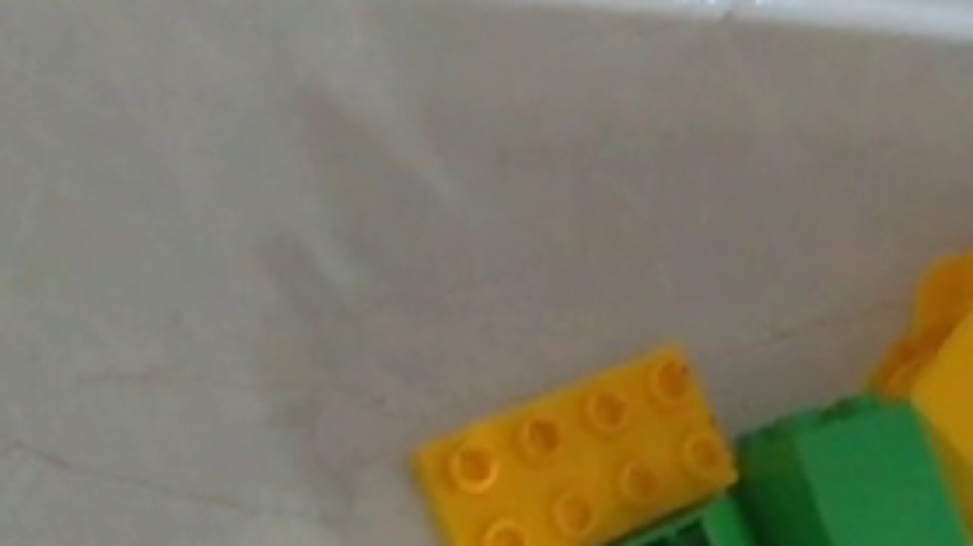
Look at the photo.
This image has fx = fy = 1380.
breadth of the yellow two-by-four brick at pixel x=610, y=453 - 31 millimeters
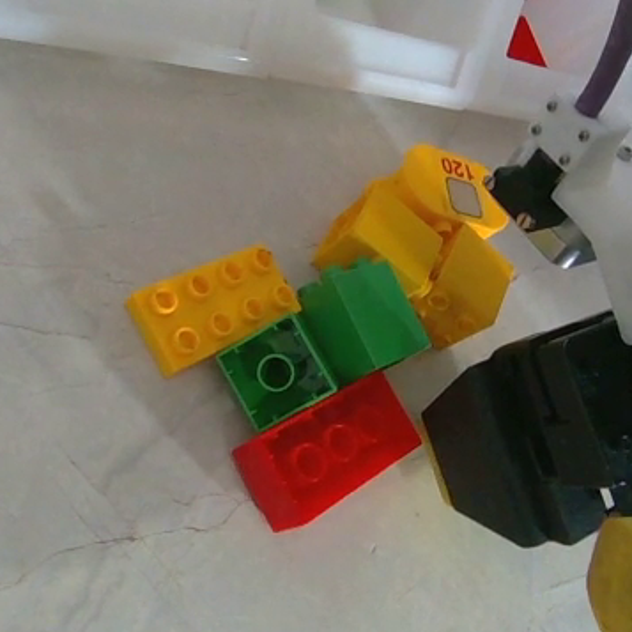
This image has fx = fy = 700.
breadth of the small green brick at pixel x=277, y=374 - 31 millimeters
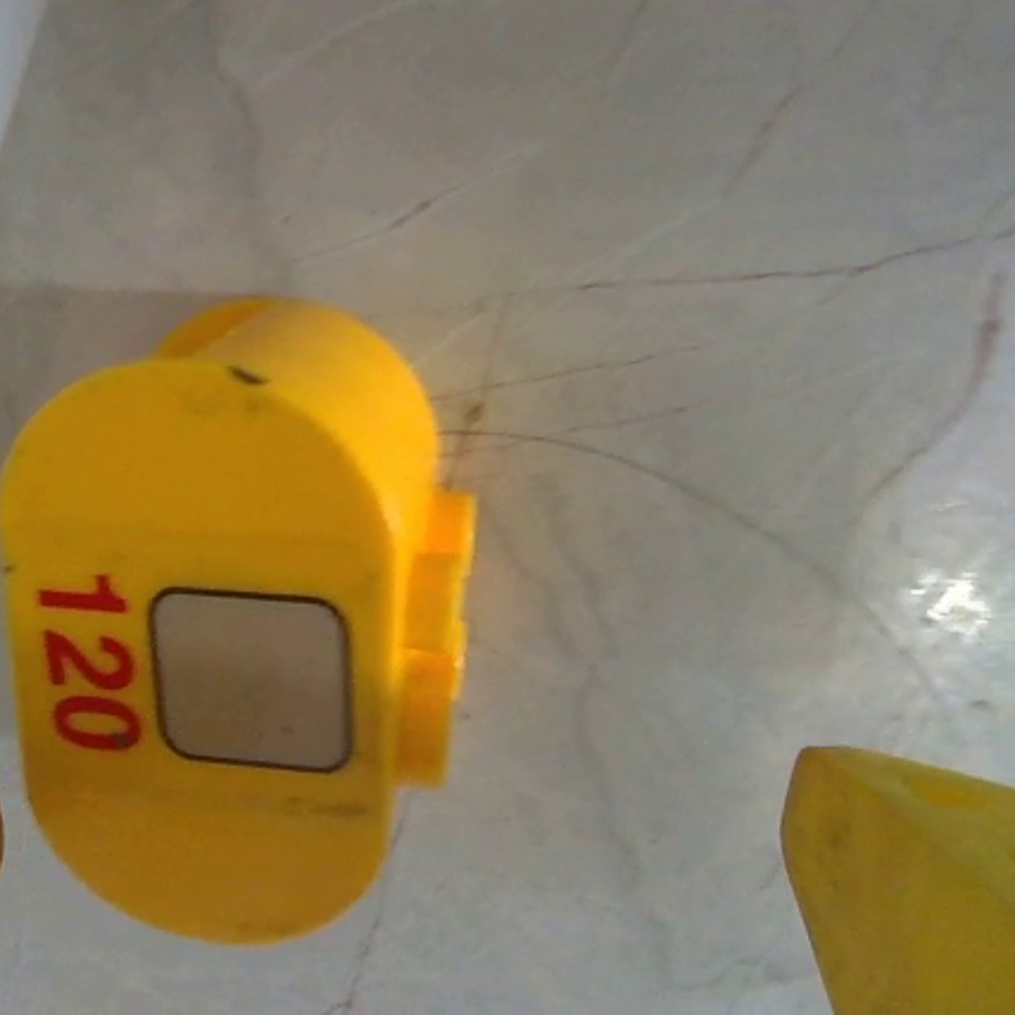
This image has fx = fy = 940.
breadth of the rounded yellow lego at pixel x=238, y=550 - 44 millimeters
